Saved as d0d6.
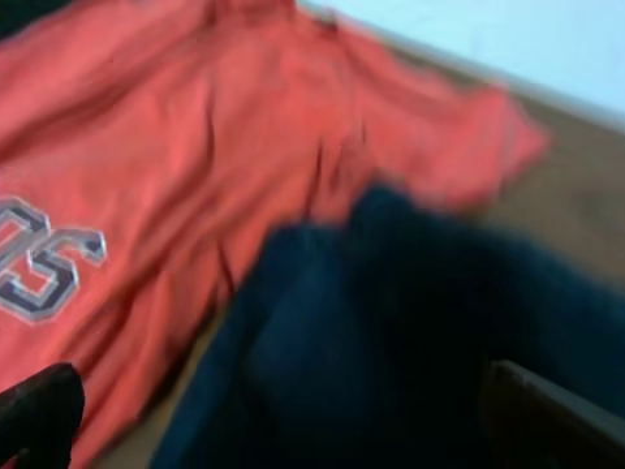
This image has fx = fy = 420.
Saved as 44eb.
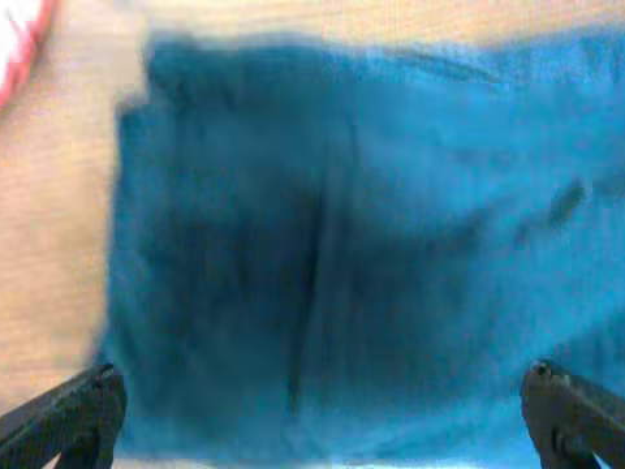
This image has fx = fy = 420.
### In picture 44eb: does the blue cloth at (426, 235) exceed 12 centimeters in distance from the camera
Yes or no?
Yes

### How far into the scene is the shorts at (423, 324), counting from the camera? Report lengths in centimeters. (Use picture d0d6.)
21.7 centimeters

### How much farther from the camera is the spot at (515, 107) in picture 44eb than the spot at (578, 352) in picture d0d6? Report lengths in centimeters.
5.2 centimeters

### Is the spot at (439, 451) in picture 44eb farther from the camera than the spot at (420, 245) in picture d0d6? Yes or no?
No

